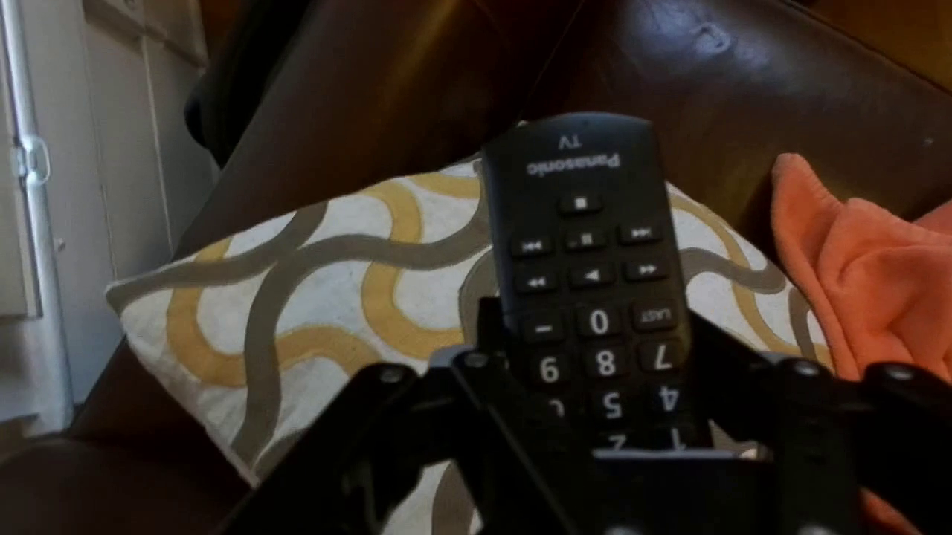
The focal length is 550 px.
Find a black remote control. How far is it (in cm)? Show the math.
Location: (580, 212)
Opposite edges: (502, 303), (679, 272)
Apparent size = √((679 − 502)² + (303 − 272)²) = 180 px
Real size ≈ 4.6 cm
Distance from the camera = focal length × real size / apparent size = 550 × 4.6 / 180 = 14.1 cm
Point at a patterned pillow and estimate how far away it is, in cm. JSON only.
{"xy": [342, 288], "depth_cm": 31.7}
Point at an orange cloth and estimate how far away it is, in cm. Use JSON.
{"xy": [867, 261], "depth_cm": 45.9}
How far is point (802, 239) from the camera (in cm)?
48.0
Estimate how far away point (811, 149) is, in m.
0.540
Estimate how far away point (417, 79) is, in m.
0.416
